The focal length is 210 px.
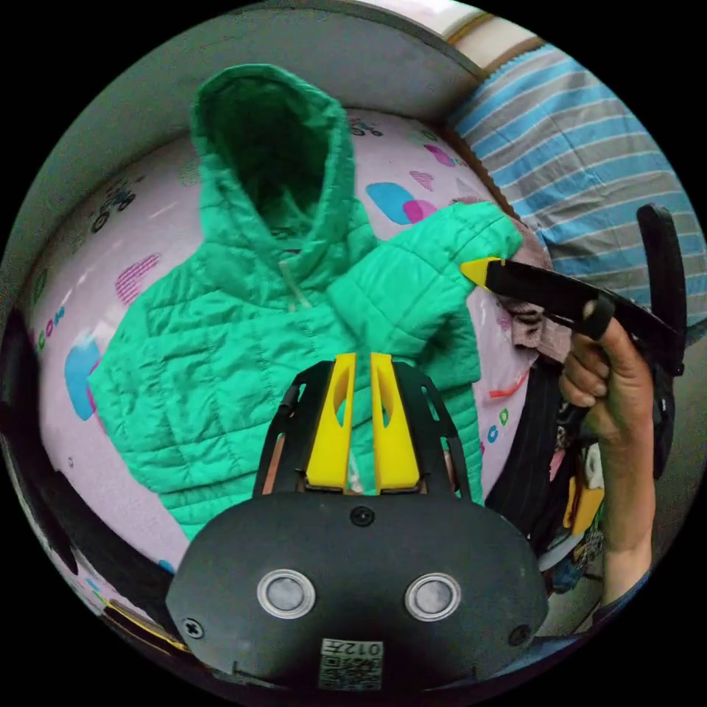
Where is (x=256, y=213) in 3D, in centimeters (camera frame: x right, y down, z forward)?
(-11.7, -16.9, 18.7)

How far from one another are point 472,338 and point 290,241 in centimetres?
29.2

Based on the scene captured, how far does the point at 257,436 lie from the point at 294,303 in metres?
0.164

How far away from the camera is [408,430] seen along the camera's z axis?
0.078 metres

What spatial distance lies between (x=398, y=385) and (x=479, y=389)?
357 millimetres

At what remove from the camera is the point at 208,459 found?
0.176 meters

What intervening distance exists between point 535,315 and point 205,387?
628mm

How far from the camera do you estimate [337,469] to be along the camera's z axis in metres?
0.065

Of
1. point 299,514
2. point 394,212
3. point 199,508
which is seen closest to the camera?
point 299,514

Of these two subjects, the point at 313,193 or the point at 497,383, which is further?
the point at 497,383

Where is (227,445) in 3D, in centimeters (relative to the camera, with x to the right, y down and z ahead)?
(-14.2, 9.2, 18.7)

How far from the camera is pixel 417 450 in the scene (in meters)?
0.071

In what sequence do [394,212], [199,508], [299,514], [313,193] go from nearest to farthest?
[299,514] < [199,508] < [313,193] < [394,212]

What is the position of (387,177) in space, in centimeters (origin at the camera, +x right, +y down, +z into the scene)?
(6.7, -41.5, 35.5)

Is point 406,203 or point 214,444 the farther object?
point 406,203

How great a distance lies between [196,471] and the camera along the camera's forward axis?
0.168m

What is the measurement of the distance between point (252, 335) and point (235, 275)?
7.3 cm

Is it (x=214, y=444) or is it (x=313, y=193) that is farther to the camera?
(x=313, y=193)

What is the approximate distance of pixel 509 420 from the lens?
408mm

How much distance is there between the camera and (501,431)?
15.54 inches

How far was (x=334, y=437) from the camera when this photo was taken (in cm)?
7.5

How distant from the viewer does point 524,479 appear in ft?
1.008

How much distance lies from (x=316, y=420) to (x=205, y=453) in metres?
0.193
